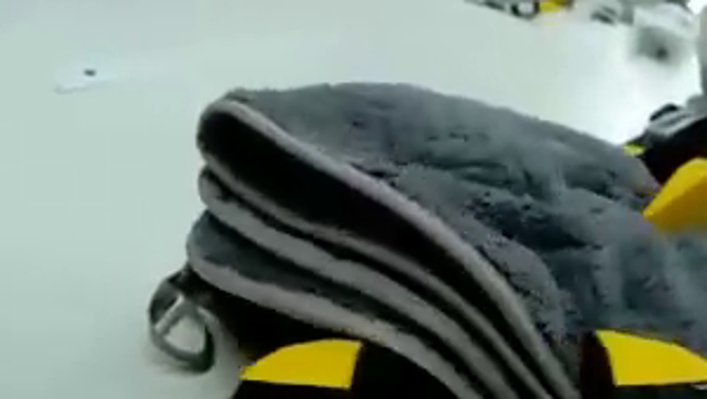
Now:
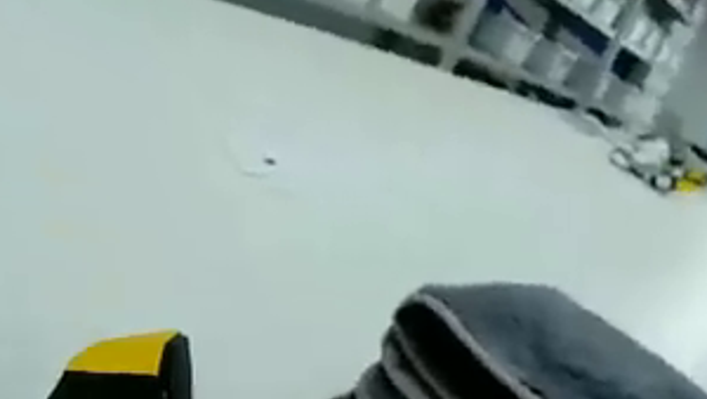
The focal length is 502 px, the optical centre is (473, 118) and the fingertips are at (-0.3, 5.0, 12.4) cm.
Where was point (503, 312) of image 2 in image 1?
[341, 112]
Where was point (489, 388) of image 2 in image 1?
[323, 188]
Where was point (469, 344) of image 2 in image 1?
[283, 141]
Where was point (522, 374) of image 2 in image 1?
[358, 160]
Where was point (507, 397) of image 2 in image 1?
[347, 192]
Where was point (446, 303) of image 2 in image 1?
[252, 105]
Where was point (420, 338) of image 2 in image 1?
[231, 155]
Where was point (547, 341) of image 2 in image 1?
[401, 133]
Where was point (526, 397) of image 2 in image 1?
[368, 186]
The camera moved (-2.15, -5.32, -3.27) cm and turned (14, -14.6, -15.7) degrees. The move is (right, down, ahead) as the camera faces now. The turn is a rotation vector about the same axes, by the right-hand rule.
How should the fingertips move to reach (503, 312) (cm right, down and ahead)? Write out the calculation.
In image 1: (341, 112)
Lens distortion: too large to triangulate
Depth by eye ≈ 21.3 cm
Right of the camera ≈ 1.3 cm
Down from the camera ≈ 8.7 cm
Offset = (right, down, depth) - fingertips = (1.3, 8.7, 21.3) - (-0.3, 5.0, 12.4) = (1.6, 3.7, 8.9) cm
If I closed now, would that point be between the fingertips? no
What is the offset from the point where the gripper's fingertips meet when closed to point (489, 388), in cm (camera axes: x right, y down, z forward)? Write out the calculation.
In image 1: (323, 188)
Lens distortion: too large to triangulate
Depth by eye ≈ 16.1 cm
Right of the camera ≈ 0.6 cm
Down from the camera ≈ 9.7 cm
Offset = (right, down, depth) - fingertips = (0.6, 9.7, 16.1) - (-0.3, 5.0, 12.4) = (0.9, 4.7, 3.7) cm
If I closed now, would that point be between the fingertips? no
